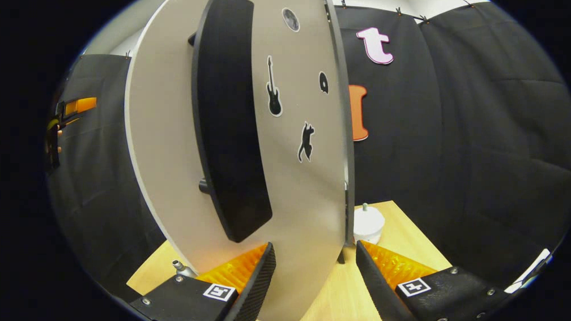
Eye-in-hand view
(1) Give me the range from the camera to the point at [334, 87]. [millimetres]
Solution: ~320 millimetres.
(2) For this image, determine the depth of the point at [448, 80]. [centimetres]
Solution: ~56.8 centimetres.
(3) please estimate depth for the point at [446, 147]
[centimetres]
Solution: ~68.5 centimetres.
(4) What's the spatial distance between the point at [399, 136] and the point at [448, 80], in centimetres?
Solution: ~50.7 centimetres.
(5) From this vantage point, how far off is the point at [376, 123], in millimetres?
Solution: ~784 millimetres.
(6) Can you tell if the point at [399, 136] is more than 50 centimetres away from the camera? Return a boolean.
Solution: True
